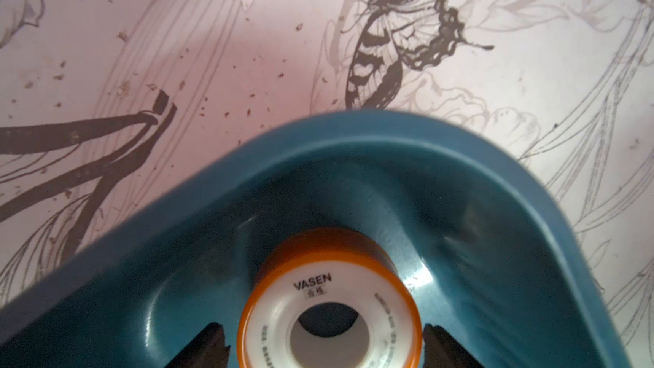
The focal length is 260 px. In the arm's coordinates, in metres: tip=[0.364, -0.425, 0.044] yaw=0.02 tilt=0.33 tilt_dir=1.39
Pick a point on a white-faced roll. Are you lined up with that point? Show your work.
White-faced roll: at (334, 327)
Where the gripper would land: (323, 307)
Offset right in the image ≈ 0.005 m
Offset up in the image ≈ -0.009 m
Image right, in the arm's axes = (cos(yaw), sin(yaw)) = (cos(0.02), sin(0.02)) = (1.000, 0.020)
Image up, in the arm's axes = (-sin(yaw), cos(yaw)) = (-0.020, 1.000)
Move = offset right × image right + offset up × image up = 0.005 × (1.000, 0.020) + (-0.009) × (-0.020, 1.000) = (0.005, -0.009) m
Target = tip + move = (0.364, -0.425) + (0.005, -0.009) = (0.369, -0.434) m
Length of the move = √(0.005² + (-0.009)²) = 0.010 m
Lined up (within 0.02 m)? 0.010 < 0.02, so yes
